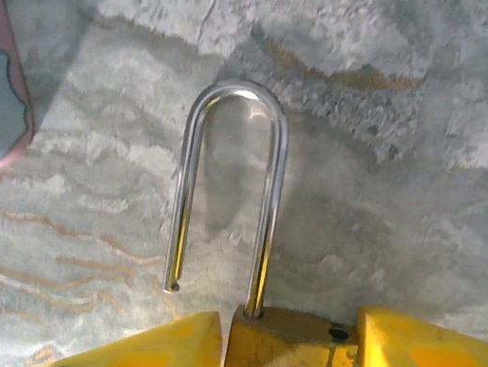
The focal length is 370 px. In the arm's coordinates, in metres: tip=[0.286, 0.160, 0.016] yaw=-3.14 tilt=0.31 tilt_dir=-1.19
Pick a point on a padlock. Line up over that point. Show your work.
Padlock: pixel (290, 358)
Where the gripper would land: (290, 328)
Error right in the image ~ 0.001 m
Error up in the image ~ -0.003 m
Image right, in the arm's axes = (cos(yaw), sin(yaw)) = (cos(-3.14), sin(-3.14)) = (-1.000, -0.002)
Image up, in the arm's axes = (-sin(yaw), cos(yaw)) = (0.002, -1.000)
Move = error right * image right + error up * image up = 0.001 * (-1.000, -0.002) + (-0.003) * (0.002, -1.000) = (-0.001, 0.003) m
Target = tip + move = (0.286, 0.160) + (-0.001, 0.003) = (0.285, 0.163) m
Distance to move = sqrt((-0.001)**2 + 0.003**2) = 0.003 m
Lined up before moving (within 0.02 m)? 0.003 < 0.02, so yes
